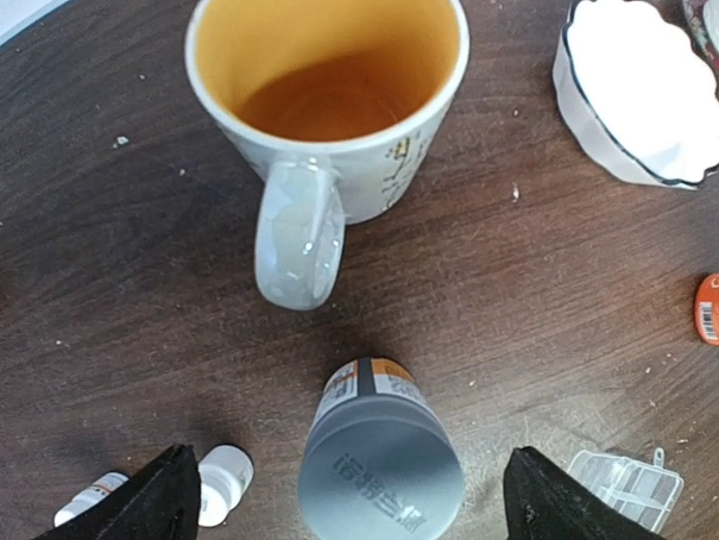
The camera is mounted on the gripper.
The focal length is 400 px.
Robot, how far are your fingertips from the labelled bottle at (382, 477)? Something like 1.8 centimetres.
